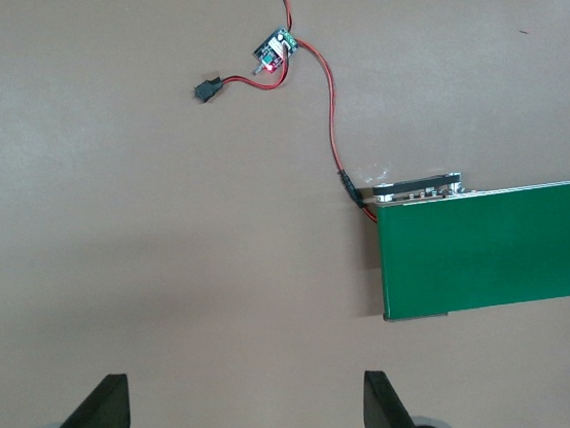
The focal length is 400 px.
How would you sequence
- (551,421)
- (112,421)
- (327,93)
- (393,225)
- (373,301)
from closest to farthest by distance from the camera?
(112,421), (393,225), (327,93), (373,301), (551,421)

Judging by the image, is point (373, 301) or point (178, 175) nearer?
point (178, 175)

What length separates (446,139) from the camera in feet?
1.819

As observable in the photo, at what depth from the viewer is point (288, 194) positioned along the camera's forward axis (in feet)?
1.827

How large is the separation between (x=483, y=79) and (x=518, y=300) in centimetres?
29.5

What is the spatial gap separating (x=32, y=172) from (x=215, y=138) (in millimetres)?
257

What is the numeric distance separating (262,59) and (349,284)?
0.331 metres

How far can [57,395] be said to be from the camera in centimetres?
58.6

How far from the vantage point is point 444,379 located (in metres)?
0.609

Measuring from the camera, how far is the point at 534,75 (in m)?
0.546

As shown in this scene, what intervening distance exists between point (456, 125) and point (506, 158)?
88mm

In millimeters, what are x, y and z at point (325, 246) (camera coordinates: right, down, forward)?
(58, 47, 570)

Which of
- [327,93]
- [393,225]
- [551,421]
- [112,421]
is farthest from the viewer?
[551,421]

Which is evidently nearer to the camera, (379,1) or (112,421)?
(112,421)

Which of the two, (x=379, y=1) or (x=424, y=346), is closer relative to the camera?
(x=379, y=1)

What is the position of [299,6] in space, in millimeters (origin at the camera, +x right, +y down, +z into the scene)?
(19, -266, 521)

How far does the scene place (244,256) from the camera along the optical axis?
0.567 meters

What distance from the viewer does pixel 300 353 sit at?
1.945 feet

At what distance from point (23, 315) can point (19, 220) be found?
142 millimetres

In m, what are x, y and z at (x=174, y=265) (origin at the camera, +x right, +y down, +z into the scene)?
(-0.159, 0.075, 0.564)

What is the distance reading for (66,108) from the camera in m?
0.526

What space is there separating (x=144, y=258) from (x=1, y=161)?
23.3cm

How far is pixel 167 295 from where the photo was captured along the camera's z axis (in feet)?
1.871
